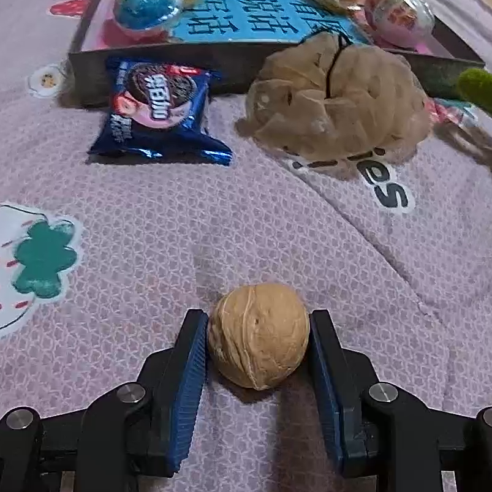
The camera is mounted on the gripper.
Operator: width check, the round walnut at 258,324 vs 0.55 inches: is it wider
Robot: Yes.
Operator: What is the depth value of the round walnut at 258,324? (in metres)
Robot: 0.106 metres.
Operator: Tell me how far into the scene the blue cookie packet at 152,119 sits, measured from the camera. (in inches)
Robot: 6.9 inches.
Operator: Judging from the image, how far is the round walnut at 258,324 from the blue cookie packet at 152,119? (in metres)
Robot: 0.117 metres.
